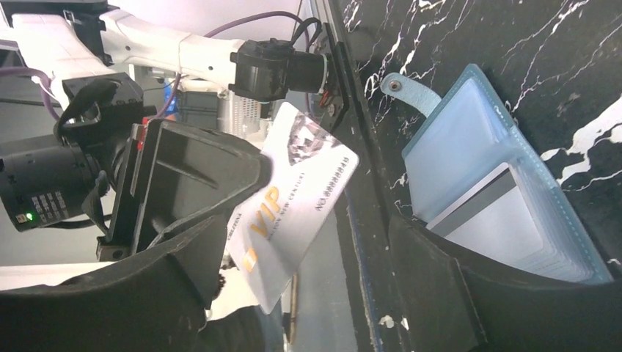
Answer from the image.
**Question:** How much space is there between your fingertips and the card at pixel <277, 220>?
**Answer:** 0.008 meters away.

